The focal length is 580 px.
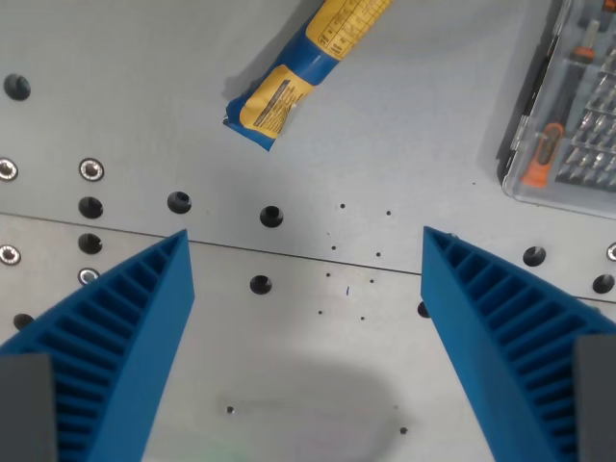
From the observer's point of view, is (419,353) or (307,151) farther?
(419,353)

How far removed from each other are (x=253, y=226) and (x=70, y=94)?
15.9 centimetres

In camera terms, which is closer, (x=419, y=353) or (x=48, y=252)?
(x=48, y=252)

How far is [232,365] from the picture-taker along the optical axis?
0.510 meters

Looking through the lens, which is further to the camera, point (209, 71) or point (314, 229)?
point (314, 229)

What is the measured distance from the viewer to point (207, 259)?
0.465 meters

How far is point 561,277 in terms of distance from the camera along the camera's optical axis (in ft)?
1.571

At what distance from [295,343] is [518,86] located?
0.269 m

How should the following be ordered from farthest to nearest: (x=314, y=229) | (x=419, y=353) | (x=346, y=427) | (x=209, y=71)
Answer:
1. (x=346, y=427)
2. (x=419, y=353)
3. (x=314, y=229)
4. (x=209, y=71)

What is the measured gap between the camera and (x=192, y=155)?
0.427 meters

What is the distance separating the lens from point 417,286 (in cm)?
47.9

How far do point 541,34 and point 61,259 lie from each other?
390 mm

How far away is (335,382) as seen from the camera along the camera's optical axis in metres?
0.520

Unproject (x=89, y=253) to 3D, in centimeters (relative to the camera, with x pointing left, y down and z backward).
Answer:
(17.4, 1.3, -46.1)

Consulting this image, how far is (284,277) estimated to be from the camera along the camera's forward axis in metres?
0.474

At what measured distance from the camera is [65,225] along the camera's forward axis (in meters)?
0.449

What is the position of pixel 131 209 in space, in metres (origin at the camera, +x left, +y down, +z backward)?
(0.137, -0.021, -0.445)

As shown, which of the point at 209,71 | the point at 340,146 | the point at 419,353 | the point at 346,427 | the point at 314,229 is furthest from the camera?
the point at 346,427

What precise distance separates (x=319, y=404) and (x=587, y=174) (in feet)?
0.971

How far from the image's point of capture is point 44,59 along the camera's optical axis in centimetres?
39.6

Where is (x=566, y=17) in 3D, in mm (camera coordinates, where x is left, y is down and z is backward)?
(-167, -144, -384)

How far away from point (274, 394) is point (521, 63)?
1.109ft

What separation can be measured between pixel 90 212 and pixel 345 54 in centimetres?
22.5
